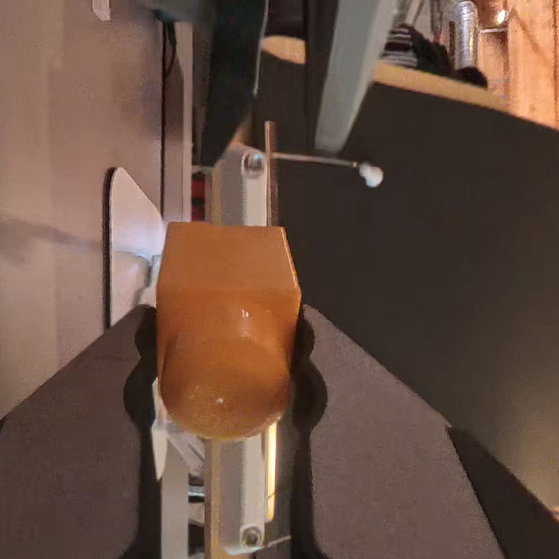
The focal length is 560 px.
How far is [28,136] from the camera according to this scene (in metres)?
0.239

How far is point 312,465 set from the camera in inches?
3.30

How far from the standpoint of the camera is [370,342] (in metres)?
0.345

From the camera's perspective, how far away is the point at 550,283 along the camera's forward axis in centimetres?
45.2

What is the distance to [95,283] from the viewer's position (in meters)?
0.320

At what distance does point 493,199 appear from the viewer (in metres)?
0.411
